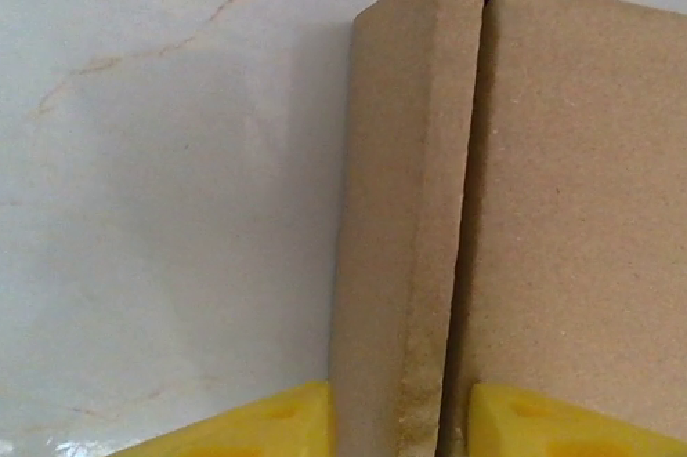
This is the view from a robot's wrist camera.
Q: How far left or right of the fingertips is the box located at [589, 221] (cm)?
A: 3.1 cm to the right
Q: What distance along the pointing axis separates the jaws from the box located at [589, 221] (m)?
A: 0.013 m
